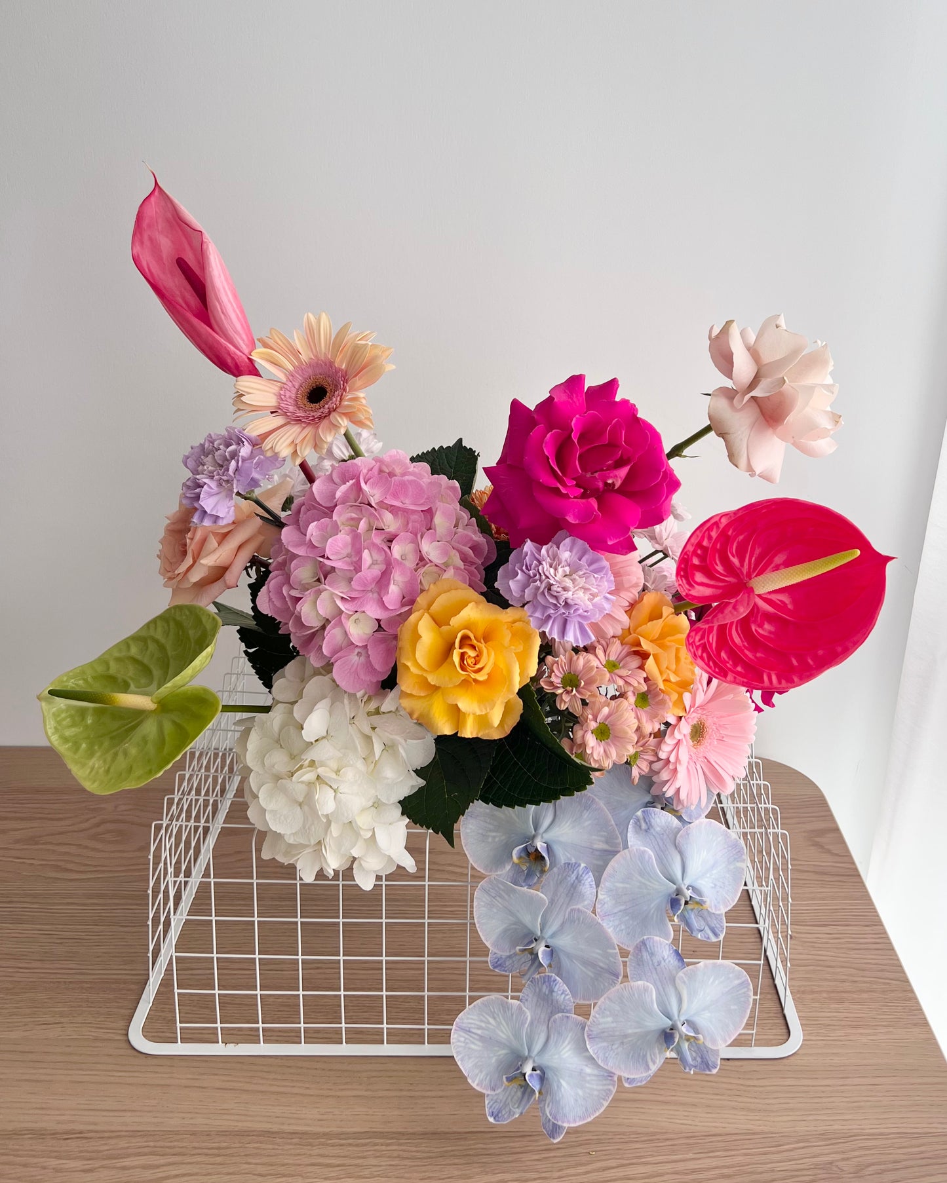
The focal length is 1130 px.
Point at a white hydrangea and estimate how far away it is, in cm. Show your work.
Location: (331, 776)
Endpoints: (301, 658), (367, 890)
Apparent size = sqrt((367 - 301)^2 + (890 - 658)^2) = 241 px
True size: about 13.3 cm
Depth = focal length * true size / apparent size = 1130 * 13.3 / 241 = 62.4 cm
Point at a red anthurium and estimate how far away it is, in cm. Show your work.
Location: (778, 591)
Endpoints: (690, 627), (887, 556)
Apparent size = sqrt((887 - 690)^2 + (627 - 556)^2) = 209 px
True size: about 11.3 cm
Depth = focal length * true size / apparent size = 1130 * 11.3 / 209 = 61.1 cm
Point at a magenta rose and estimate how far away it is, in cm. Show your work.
Location: (580, 469)
Endpoints: (488, 473), (670, 466)
Apparent size = sqrt((670 - 488)^2 + (473 - 466)^2) = 182 px
True size: about 9.5 cm
Depth = focal length * true size / apparent size = 1130 * 9.5 / 182 = 59.0 cm
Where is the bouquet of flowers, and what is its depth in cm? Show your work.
Location: (495, 664)
Endpoints: (133, 238), (751, 997)
Apparent size = sqrt((751 - 133)^2 + (997 - 238)^2) = 979 px
True size: about 53.7 cm
Depth = focal length * true size / apparent size = 1130 * 53.7 / 979 = 62.0 cm
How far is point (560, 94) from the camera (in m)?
0.91
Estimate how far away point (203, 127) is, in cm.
91.9
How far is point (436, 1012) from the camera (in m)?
0.75
